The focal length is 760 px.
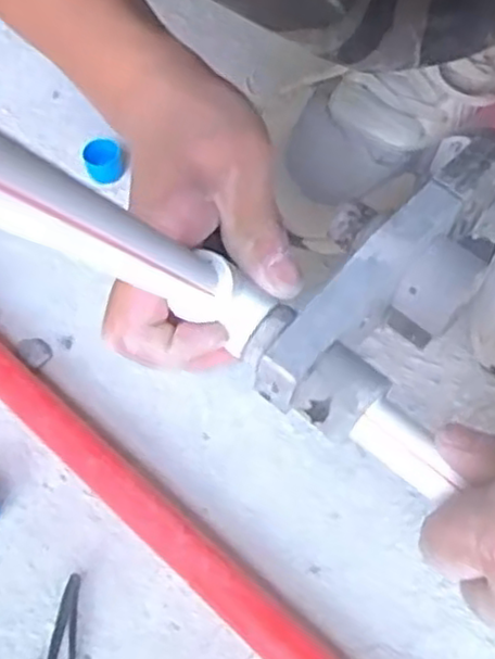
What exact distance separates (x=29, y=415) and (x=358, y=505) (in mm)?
164

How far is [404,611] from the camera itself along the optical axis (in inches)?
13.66

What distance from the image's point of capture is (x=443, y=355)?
1.336 feet

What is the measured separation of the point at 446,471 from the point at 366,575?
0.089 metres

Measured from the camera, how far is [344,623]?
13.64 inches

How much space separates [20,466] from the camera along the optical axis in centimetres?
38.7

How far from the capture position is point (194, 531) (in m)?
0.350

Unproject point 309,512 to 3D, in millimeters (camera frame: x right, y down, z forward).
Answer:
(30, 85, 372)

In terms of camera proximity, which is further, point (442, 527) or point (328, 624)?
point (328, 624)

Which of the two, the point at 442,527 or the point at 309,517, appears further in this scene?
the point at 309,517

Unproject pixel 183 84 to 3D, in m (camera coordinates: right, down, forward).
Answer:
(-0.028, -0.107, 0.319)

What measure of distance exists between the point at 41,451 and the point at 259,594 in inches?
5.13

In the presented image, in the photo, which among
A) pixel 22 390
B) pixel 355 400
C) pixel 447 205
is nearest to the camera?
pixel 355 400

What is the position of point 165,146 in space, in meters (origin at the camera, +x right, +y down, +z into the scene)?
(-0.035, -0.078, 0.315)

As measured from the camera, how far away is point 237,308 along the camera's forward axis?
12.48 inches

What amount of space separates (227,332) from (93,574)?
0.430 feet

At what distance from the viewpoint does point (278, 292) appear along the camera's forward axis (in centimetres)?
32.6

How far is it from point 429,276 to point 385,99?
0.133m

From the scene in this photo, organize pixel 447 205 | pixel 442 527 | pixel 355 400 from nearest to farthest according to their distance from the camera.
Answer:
pixel 442 527
pixel 355 400
pixel 447 205

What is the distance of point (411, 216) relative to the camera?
1.093 ft

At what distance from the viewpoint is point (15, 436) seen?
394 mm

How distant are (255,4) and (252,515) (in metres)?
0.232
